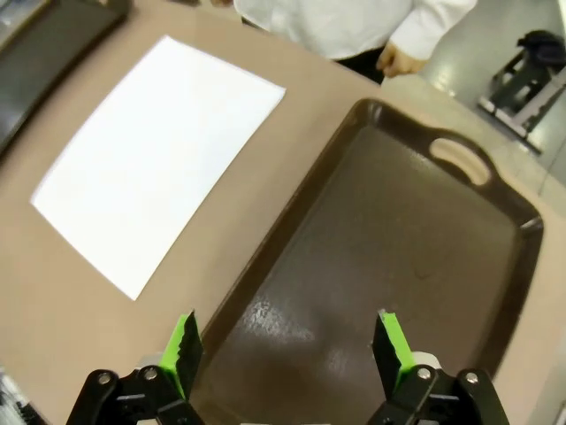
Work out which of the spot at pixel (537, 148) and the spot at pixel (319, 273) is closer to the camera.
Measured from the camera, the closer of the spot at pixel (537, 148) and the spot at pixel (319, 273) is the spot at pixel (319, 273).
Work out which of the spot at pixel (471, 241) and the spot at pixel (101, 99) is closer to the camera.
Measured from the camera, the closer of the spot at pixel (471, 241) and the spot at pixel (101, 99) is the spot at pixel (471, 241).
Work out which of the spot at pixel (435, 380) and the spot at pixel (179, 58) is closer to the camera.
Measured from the camera, the closer of the spot at pixel (435, 380) and the spot at pixel (179, 58) is the spot at pixel (435, 380).
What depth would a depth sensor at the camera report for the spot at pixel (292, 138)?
The spot at pixel (292, 138) appears at a camera distance of 352 mm.
